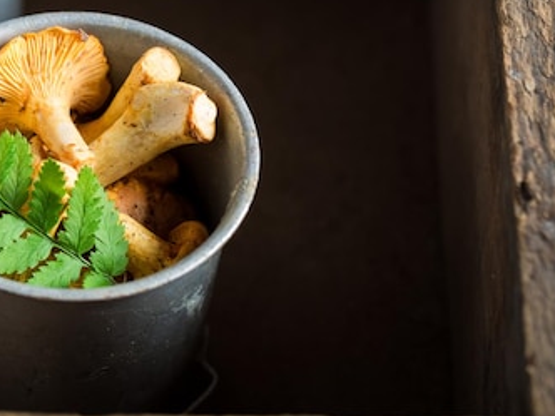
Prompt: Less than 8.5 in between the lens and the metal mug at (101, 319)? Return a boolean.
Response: False

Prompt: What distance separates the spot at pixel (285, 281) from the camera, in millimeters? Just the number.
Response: 614

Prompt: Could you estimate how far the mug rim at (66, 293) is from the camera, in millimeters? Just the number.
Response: 499

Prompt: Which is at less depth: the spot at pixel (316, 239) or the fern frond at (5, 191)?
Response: fern frond at (5, 191)

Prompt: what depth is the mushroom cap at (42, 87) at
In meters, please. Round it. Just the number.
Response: 0.54

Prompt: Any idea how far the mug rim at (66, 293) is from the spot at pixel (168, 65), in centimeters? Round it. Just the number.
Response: 6

